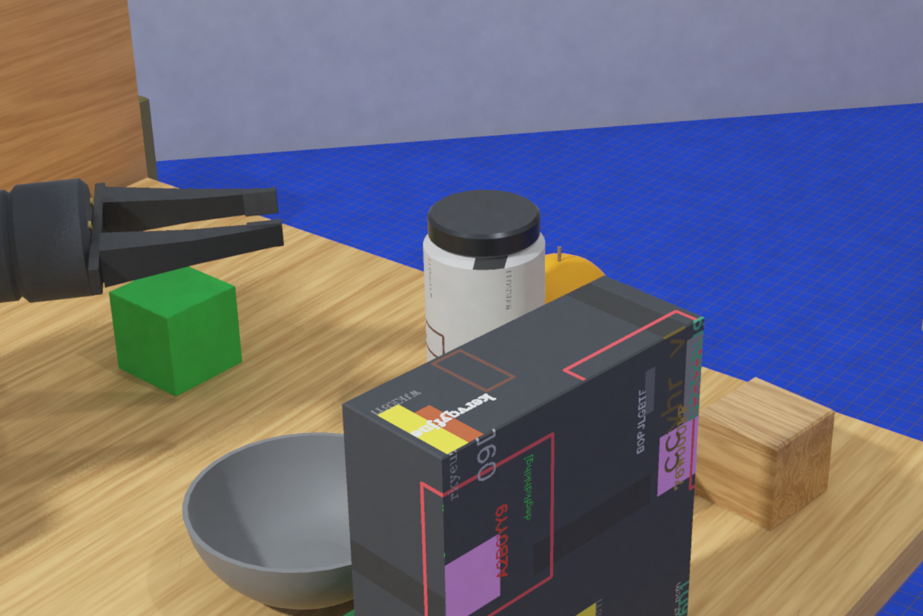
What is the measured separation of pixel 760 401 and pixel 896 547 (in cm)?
11.0

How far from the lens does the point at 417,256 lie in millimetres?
3227

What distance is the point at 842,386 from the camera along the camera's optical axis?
2773mm

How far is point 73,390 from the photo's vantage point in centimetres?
109.5

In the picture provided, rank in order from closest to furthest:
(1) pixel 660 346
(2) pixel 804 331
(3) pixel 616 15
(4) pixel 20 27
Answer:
(1) pixel 660 346 → (4) pixel 20 27 → (2) pixel 804 331 → (3) pixel 616 15

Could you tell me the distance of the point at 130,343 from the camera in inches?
43.19

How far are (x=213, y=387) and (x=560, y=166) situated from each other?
2554mm

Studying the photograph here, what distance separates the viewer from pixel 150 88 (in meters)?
3.584

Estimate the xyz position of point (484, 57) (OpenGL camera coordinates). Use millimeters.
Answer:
(51, 545, -3668)

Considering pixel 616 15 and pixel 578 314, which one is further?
pixel 616 15

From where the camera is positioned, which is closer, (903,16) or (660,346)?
(660,346)

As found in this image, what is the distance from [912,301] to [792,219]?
386 mm

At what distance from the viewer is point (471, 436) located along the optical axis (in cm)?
66.8

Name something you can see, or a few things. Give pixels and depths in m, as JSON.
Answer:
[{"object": "cube", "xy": [176, 328], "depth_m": 1.067}, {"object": "bowl", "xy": [276, 521], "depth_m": 0.944}]

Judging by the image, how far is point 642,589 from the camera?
31.22 inches

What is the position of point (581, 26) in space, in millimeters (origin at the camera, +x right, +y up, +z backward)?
(261, 613, -3669)

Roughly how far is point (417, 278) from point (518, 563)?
533mm

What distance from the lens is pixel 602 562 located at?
76.1cm
